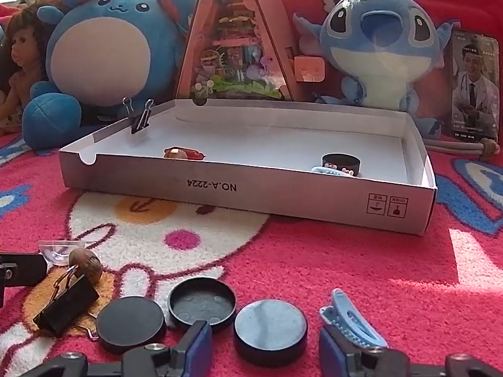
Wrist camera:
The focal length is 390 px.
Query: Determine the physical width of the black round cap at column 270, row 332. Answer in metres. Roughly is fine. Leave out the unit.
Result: 0.03
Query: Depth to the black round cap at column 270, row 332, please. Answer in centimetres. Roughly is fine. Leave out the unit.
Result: 16
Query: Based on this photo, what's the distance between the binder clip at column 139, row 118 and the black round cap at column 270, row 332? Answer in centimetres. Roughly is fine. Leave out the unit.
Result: 33
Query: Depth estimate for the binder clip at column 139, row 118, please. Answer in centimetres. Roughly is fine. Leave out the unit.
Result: 40
